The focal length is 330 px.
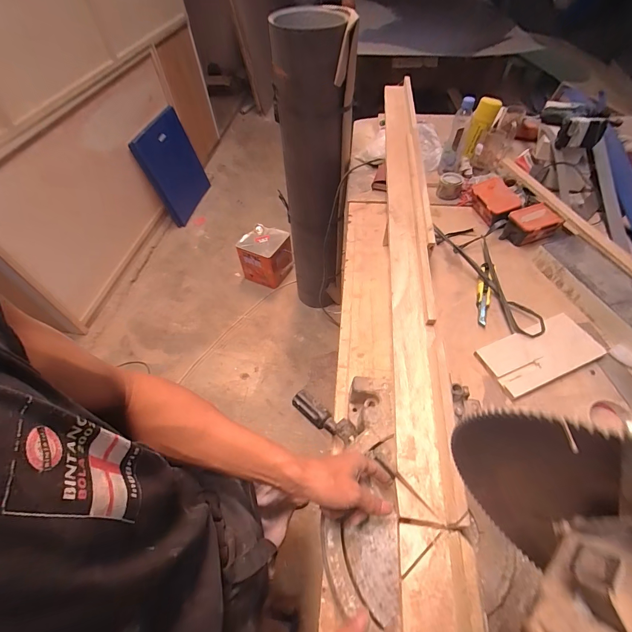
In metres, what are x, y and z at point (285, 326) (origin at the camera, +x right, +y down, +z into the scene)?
(-0.162, 0.055, 1.713)

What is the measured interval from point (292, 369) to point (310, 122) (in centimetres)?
103.1

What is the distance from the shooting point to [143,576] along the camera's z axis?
0.800 ft

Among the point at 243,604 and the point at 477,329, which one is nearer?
the point at 243,604

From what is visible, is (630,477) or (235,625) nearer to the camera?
(630,477)

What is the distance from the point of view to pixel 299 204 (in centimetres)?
139.1

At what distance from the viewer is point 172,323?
1711 millimetres

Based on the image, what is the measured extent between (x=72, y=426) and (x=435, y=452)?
47.6cm

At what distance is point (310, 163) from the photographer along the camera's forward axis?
124.2 cm

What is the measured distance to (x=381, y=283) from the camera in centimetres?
83.4

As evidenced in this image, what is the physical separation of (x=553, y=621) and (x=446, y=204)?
103.5 centimetres

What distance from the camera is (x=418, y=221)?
79.2 cm

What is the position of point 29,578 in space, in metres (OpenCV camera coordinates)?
(-0.147, 0.135, 0.168)

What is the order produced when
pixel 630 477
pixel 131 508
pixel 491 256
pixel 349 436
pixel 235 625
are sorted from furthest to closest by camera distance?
pixel 491 256 → pixel 349 436 → pixel 235 625 → pixel 131 508 → pixel 630 477

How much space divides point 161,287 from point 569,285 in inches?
71.94

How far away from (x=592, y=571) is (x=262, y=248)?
1695mm

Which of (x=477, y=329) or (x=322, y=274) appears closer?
(x=477, y=329)

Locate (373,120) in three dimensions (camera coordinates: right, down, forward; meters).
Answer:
(0.246, -0.837, 1.403)

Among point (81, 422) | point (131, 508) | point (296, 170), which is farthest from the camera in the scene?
point (296, 170)

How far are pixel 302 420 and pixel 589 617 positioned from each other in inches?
51.32

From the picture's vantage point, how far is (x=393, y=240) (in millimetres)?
797

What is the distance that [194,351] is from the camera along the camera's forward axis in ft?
5.340

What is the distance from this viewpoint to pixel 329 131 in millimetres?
1123
